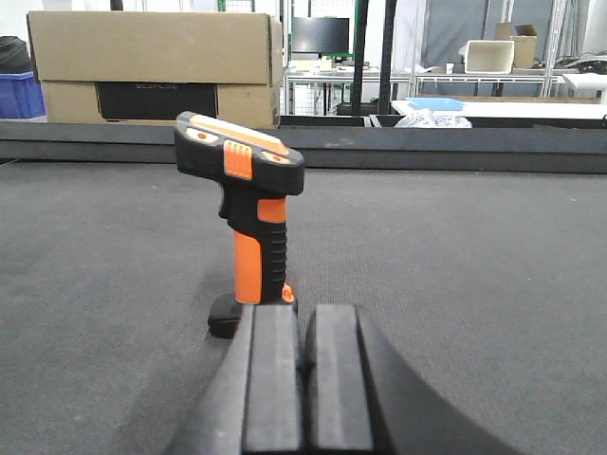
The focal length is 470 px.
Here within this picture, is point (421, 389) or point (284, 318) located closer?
point (421, 389)

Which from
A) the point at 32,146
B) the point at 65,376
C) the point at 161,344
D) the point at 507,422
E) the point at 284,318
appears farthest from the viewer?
the point at 32,146

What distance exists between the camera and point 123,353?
391 millimetres

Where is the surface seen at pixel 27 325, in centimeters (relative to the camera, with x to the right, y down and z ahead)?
(-25.0, 10.2, 42.6)

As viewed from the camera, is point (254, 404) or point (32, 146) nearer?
point (254, 404)

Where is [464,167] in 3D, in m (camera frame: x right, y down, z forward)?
(0.320, -0.092, 0.955)

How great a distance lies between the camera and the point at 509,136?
93.1 centimetres

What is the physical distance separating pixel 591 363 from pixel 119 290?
0.44 m

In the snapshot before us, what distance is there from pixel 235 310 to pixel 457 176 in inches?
25.03

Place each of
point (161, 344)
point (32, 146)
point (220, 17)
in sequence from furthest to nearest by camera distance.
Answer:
point (32, 146) → point (220, 17) → point (161, 344)

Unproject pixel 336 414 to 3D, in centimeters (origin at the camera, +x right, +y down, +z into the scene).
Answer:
(0.5, 3.2, 7.4)

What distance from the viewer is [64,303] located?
46.3cm

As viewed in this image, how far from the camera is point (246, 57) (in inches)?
37.66

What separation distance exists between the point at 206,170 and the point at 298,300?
0.18 metres

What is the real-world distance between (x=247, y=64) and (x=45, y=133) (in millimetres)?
447

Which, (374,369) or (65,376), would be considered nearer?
(374,369)

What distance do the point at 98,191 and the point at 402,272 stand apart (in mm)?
557

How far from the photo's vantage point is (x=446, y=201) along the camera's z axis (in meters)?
0.77

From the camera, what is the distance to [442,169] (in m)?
0.96

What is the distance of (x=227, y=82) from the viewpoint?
0.97 meters

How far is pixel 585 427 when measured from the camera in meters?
0.32

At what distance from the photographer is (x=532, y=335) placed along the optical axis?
1.375 feet

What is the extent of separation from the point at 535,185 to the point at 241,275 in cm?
65.5
